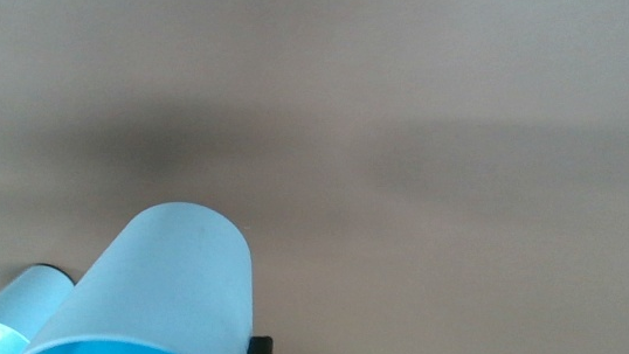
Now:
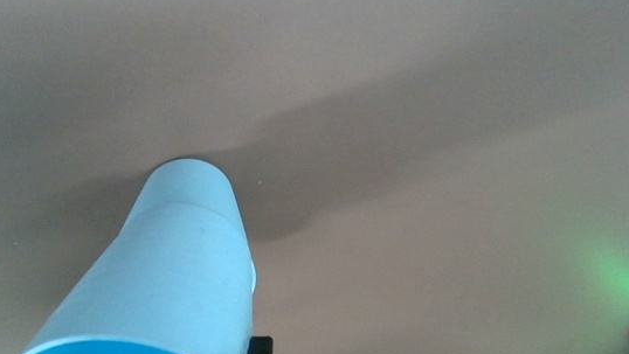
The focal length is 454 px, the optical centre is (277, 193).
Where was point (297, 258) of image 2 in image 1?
hidden
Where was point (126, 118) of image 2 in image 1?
[21, 234]
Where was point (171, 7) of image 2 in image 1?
[53, 198]
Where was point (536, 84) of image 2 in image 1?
[263, 311]
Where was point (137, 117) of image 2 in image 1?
[26, 235]
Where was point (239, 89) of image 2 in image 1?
[85, 245]
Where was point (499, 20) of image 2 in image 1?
hidden
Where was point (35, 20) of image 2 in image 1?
out of view
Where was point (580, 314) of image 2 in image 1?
out of view
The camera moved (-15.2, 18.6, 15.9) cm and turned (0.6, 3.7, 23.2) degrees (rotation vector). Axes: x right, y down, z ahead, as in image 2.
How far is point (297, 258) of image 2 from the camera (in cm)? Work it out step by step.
Same point in image 1: hidden, so can't triangulate
Depth by eye ~ 33.1 cm
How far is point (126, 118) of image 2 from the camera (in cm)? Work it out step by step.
Same point in image 1: (21, 234)
Lens distortion: small
Without the rotation = (21, 234) rotated by (-0.6, -3.7, -23.2) degrees = (21, 348)
Disparity in y = 348 - 118 = 230 px
Pixels from centre = 348 - 193 = 155 px
Depth = (focal length * move down - pixels from centre * move ahead) / disparity = (454 * 18.6 - 155 * 15.9) / 230 = (8444.4 - 2464.5) / 230 = 5979.9 / 230 = 26.0 cm
